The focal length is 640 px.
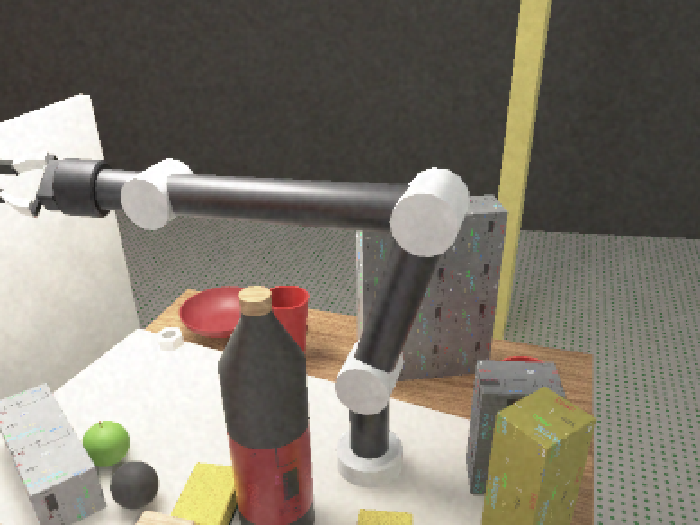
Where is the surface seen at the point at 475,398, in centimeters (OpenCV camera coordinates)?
(15.0, 16.1, 75.3)

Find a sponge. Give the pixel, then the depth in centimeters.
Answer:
(209, 502), 72.4 centimeters

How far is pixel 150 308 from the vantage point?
109.41 inches

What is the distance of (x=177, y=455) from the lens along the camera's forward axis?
84.0 cm

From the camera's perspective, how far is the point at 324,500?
2.523 feet

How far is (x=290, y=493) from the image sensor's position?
2.202ft

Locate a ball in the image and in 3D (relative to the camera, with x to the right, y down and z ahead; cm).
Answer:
(134, 484), at (-25.2, 26.0, 73.2)

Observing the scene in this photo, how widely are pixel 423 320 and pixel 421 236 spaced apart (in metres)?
0.34

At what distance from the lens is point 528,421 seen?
2.059ft

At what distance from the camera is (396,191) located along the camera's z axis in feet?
2.08

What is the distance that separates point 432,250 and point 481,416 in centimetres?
22.1

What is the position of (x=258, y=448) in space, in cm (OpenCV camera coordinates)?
(-9.2, 18.7, 63.3)

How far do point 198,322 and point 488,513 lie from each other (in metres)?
0.62

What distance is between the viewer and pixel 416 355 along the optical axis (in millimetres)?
959

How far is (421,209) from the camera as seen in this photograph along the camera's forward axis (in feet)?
1.97
